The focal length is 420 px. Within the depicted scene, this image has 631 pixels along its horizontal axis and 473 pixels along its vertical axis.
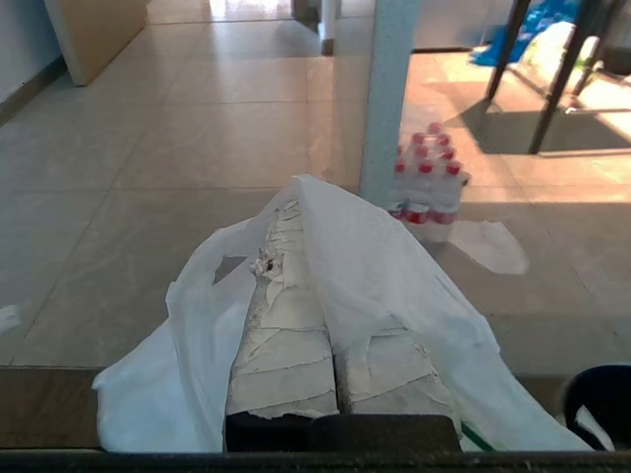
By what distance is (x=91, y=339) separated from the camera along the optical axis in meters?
0.853

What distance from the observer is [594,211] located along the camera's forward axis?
4.041 feet

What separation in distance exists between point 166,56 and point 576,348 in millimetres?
2171

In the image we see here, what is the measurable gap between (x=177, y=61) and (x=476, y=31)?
1.497 metres

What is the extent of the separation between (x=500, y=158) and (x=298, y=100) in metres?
0.795

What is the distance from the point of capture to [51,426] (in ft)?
2.342

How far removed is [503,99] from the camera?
1.775 meters

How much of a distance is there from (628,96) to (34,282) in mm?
2119

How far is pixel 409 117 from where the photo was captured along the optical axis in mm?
1194

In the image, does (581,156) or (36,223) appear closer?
(36,223)

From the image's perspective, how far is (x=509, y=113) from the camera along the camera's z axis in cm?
168.6

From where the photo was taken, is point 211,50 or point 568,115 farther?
point 211,50

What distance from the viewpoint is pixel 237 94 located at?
178.7 centimetres

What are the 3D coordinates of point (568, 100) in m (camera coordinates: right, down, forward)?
(0.993, -0.538, 1.757)

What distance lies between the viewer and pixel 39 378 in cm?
78.1

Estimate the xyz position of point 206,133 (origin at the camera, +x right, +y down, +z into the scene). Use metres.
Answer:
(-0.405, -0.380, 1.533)

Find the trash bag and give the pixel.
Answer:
(382, 276)

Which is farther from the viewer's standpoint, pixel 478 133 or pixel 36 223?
pixel 478 133
